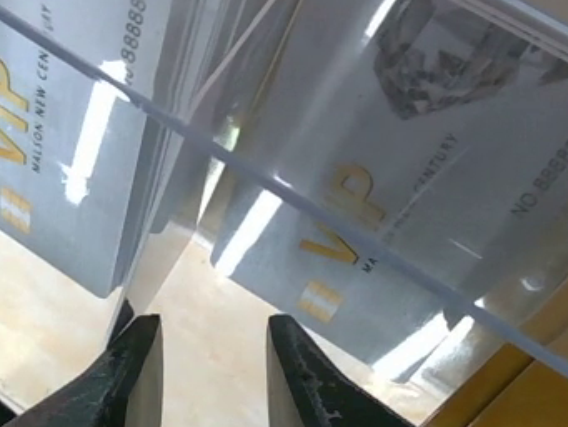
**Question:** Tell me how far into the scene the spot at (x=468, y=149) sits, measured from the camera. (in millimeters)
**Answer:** About 122 millimeters from the camera.

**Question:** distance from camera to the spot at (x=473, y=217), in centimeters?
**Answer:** Around 12.9 centimeters.

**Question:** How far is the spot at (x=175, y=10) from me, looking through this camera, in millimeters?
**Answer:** Depth: 104 millimeters.

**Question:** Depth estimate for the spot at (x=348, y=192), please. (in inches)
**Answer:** It's roughly 5.4 inches from the lens.

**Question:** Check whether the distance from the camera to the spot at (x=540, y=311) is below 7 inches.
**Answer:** Yes.

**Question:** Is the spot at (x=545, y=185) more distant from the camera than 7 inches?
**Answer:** No.

